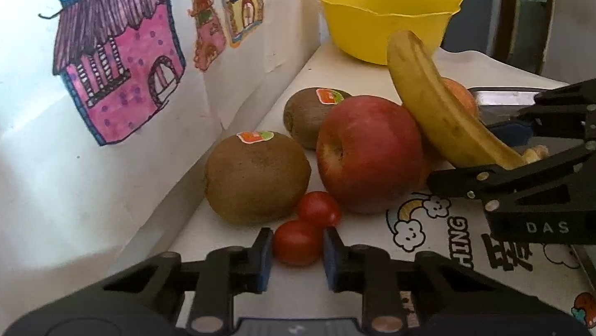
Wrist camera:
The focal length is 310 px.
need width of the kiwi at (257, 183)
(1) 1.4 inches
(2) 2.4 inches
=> 2
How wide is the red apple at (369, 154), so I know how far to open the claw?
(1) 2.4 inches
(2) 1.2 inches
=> 1
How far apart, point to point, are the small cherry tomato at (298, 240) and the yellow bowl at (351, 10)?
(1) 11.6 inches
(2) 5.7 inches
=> 1
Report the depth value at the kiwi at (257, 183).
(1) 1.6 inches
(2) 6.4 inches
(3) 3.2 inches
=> 2
